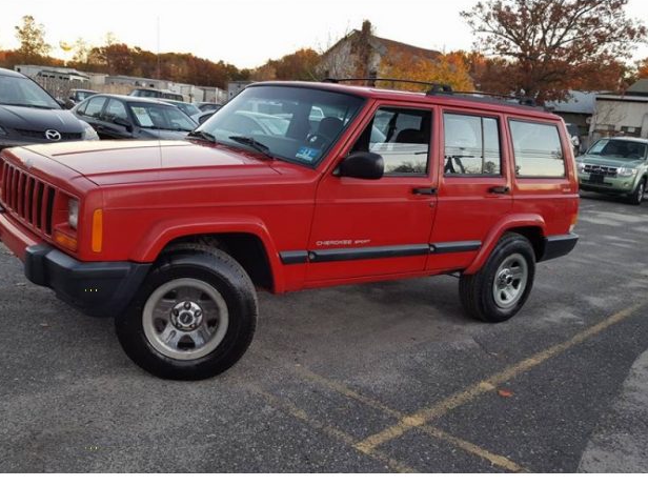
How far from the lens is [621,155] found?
56.9 ft

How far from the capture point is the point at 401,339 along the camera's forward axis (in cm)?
486

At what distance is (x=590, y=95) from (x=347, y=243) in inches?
2349

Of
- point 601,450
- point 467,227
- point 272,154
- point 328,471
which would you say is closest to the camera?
point 328,471

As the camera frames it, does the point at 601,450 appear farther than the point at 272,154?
No

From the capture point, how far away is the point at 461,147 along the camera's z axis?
4842mm

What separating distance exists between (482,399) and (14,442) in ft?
9.00

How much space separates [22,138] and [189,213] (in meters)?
5.72

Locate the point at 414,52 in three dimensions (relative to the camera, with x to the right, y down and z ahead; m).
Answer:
(5.22, -10.98, 34.83)

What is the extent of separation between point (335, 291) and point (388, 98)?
2.23 meters

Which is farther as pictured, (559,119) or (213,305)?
(559,119)

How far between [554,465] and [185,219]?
2.42 metres

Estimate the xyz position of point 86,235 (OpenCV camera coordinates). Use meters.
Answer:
(-1.29, -0.04, 3.23)

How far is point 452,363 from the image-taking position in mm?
4489

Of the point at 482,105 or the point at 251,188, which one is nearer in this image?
the point at 251,188

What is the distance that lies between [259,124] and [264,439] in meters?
2.34

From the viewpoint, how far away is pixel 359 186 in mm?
4129

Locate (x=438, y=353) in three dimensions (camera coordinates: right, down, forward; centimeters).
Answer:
(86, 84, 464)

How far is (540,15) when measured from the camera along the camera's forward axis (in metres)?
36.5

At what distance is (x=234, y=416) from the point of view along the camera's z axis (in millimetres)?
3348

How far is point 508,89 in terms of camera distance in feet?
124

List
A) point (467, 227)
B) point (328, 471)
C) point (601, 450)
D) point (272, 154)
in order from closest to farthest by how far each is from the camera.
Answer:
point (328, 471) < point (601, 450) < point (272, 154) < point (467, 227)

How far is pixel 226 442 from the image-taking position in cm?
308
